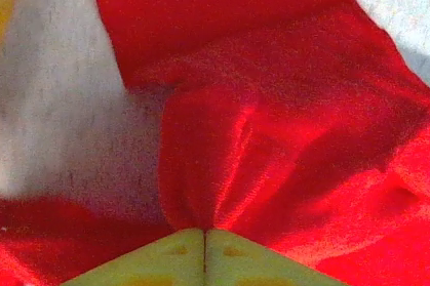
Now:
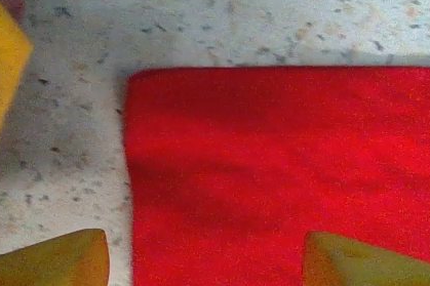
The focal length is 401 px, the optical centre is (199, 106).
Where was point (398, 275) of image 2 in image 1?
on the gripper
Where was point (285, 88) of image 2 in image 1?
out of view
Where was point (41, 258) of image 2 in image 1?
on the gripper
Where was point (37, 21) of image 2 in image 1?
out of view
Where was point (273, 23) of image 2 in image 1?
out of view
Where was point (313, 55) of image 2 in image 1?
out of view
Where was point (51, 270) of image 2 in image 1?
on the gripper
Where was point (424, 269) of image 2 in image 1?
on the gripper
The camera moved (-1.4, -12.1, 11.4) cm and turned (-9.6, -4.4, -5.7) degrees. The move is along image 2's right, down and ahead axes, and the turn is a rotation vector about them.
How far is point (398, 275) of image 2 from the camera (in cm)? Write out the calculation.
Match in image 1: it moves with the camera, so can't triangulate
Estimated depth ≈ 6.9 cm
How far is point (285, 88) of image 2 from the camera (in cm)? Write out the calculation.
Match in image 1: out of view, so can't triangulate
Estimated depth ≈ 11.8 cm
